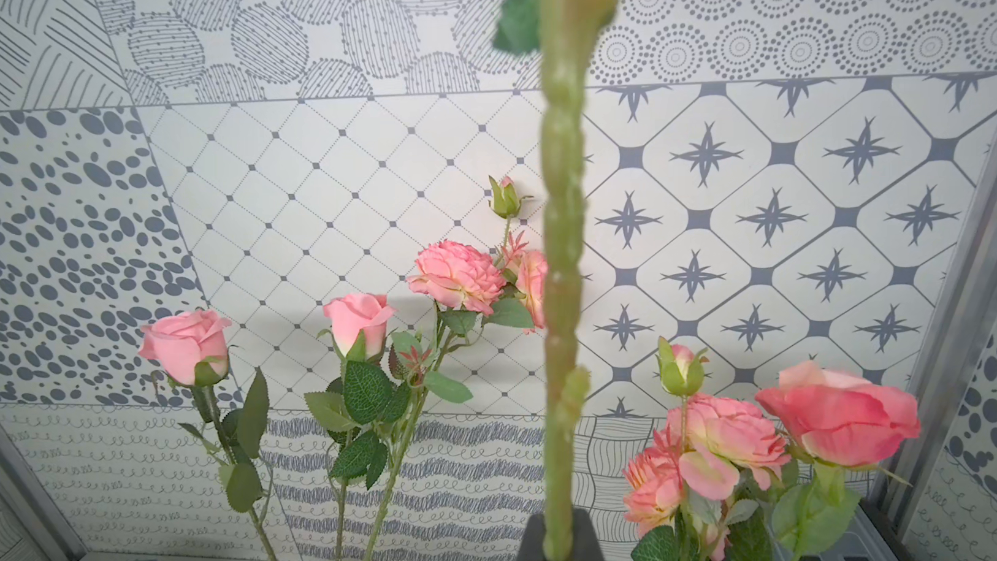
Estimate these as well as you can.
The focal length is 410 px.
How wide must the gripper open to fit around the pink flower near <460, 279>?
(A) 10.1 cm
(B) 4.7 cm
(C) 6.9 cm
(B) 4.7 cm
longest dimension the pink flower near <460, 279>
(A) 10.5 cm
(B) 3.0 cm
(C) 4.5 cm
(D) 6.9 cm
(D) 6.9 cm
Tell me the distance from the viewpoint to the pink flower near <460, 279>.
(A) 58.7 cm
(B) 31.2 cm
(B) 31.2 cm
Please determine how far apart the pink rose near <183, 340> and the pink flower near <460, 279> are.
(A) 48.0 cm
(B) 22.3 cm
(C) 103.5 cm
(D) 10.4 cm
(B) 22.3 cm
